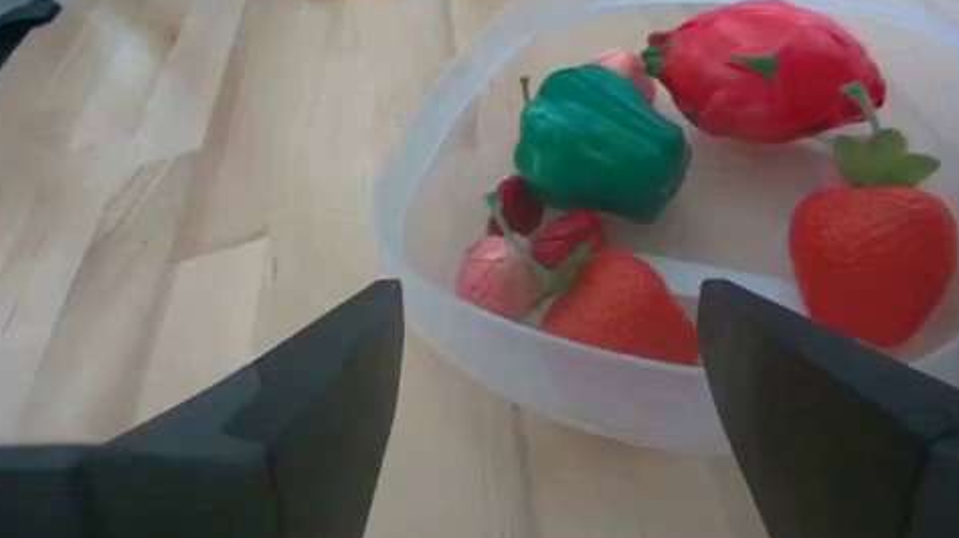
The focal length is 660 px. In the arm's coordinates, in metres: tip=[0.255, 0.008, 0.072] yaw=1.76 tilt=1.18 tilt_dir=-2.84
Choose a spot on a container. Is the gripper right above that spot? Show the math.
Container: pixel (636, 399)
Going straight down, the gripper lands at: (635, 503)
Offset right in the picture ≈ 0.006 m
Offset up in the picture ≈ 0.007 m
Picture right, in the arm's axes = (cos(yaw), sin(yaw)) = (cos(1.76), sin(1.76)) = (-0.188, 0.982)
Picture up, in the arm's axes = (-sin(yaw), cos(yaw)) = (-0.982, -0.188)
Move = offset right · picture right + offset up · picture up = 0.006 · (-0.188, 0.982) + 0.007 · (-0.982, -0.188) = (-0.008, 0.005) m
Goal = tip + move = (0.255, 0.008) + (-0.008, 0.005) = (0.247, 0.013) m
Distance to move = √((-0.008)² + 0.005²) = 0.009 m
Lined up (within 0.02 m)? 0.009 < 0.02, so yes
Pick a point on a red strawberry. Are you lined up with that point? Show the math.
Red strawberry: pixel (573, 231)
Going straight down, the gripper lands at: (635, 503)
Offset right in the picture ≈ -0.004 m
Offset up in the picture ≈ 0.067 m
Picture right, in the arm's axes = (cos(yaw), sin(yaw)) = (cos(1.76), sin(1.76)) = (-0.188, 0.982)
Picture up, in the arm's axes = (-sin(yaw), cos(yaw)) = (-0.982, -0.188)
Move = offset right · picture right + offset up · picture up = -0.004 · (-0.188, 0.982) + 0.067 · (-0.982, -0.188) = (-0.065, -0.017) m
Goal = tip + move = (0.255, 0.008) + (-0.065, -0.017) = (0.190, -0.009) m
Distance to move = √((-0.065)² + (-0.017)²) = 0.067 m
Lined up (within 0.02 m)? 0.067 ≥ 0.02, so no
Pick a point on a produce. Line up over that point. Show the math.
Produce: pixel (599, 154)
Going straight down, the gripper lands at: (635, 503)
Offset right in the picture ≈ 0.007 m (measured parallel to the ground, though from here the point appears left of the landing spot)
Offset up in the picture ≈ 0.085 m
Picture right, in the arm's axes = (cos(yaw), sin(yaw)) = (cos(1.76), sin(1.76)) = (-0.188, 0.982)
Picture up, in the arm's axes = (-sin(yaw), cos(yaw)) = (-0.982, -0.188)
Move = offset right · picture right + offset up · picture up = 0.007 · (-0.188, 0.982) + 0.085 · (-0.982, -0.188) = (-0.085, -0.009) m
Goal = tip + move = (0.255, 0.008) + (-0.085, -0.009) = (0.170, -0.001) m
Distance to move = √((-0.085)² + (-0.009)²) = 0.085 m
Lined up before the move (within 0.02 m)? 0.085 ≥ 0.02, so no
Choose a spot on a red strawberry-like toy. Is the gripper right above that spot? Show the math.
Red strawberry-like toy: pixel (753, 65)
Going straight down, the gripper lands at: (635, 503)
Offset right in the picture ≈ 0.059 m
Offset up in the picture ≈ 0.111 m
Picture right, in the arm's axes = (cos(yaw), sin(yaw)) = (cos(1.76), sin(1.76)) = (-0.188, 0.982)
Picture up, in the arm's axes = (-sin(yaw), cos(yaw)) = (-0.982, -0.188)
Move = offset right · picture right + offset up · picture up = 0.059 · (-0.188, 0.982) + 0.111 · (-0.982, -0.188) = (-0.120, 0.037) m
Goal = tip + move = (0.255, 0.008) + (-0.120, 0.037) = (0.135, 0.045) m
Distance to move = √((-0.120)² + 0.037²) = 0.126 m
Lined up (within 0.02 m)? 0.126 ≥ 0.02, so no
